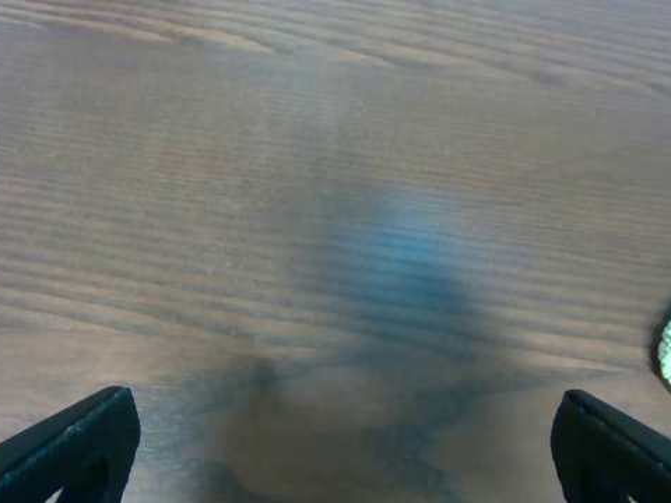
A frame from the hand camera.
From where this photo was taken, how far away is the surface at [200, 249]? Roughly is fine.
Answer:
About 21 centimetres.
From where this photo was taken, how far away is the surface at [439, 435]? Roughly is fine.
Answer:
About 17 centimetres.
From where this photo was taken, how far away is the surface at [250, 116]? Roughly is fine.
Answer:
About 25 centimetres.
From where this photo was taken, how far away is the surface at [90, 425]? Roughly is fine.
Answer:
About 8 centimetres.
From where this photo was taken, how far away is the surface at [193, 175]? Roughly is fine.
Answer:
About 23 centimetres.
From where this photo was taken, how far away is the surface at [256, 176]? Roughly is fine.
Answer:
About 23 centimetres.
